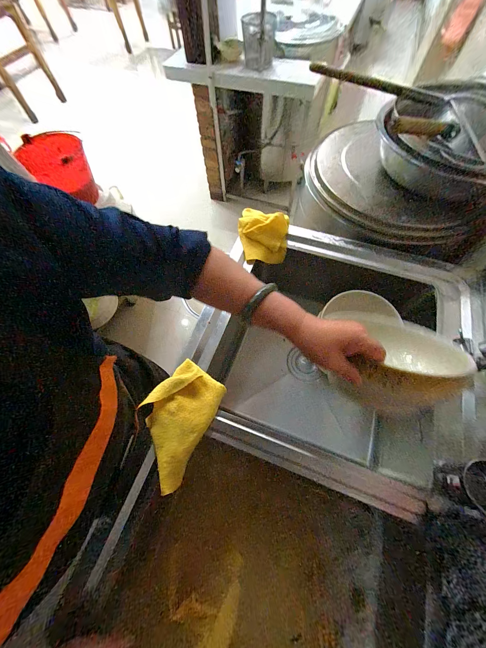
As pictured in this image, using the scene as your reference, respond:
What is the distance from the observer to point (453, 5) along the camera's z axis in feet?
4.711

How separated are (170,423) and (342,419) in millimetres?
464

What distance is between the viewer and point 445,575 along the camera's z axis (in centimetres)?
34.6

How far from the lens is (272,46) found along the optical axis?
121.8 cm

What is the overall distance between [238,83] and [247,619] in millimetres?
2057

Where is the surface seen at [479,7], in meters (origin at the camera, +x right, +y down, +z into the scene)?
(1.306, -1.751, 1.263)

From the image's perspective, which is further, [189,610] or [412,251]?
[412,251]

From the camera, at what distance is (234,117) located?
1448 mm

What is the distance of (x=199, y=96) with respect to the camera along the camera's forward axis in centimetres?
133.0

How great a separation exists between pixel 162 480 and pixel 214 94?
6.034 feet

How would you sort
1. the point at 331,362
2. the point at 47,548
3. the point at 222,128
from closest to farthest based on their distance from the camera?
the point at 47,548 < the point at 331,362 < the point at 222,128

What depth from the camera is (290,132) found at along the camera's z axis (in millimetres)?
1616

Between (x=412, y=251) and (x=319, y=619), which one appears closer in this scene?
(x=319, y=619)

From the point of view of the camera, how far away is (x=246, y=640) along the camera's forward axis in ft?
1.468

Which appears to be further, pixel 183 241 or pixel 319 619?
pixel 319 619

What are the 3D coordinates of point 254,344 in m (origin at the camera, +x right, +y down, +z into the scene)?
(0.035, 0.063, 0.707)

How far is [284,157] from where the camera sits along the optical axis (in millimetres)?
1789

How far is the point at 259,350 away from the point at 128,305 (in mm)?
1006

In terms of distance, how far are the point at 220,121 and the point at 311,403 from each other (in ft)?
5.825

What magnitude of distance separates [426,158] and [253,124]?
1374mm

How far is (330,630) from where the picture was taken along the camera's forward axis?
17.36 inches

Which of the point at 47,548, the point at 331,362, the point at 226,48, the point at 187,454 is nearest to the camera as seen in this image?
the point at 47,548

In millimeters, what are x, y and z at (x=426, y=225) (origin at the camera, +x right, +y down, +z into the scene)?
(470, -253, 584)
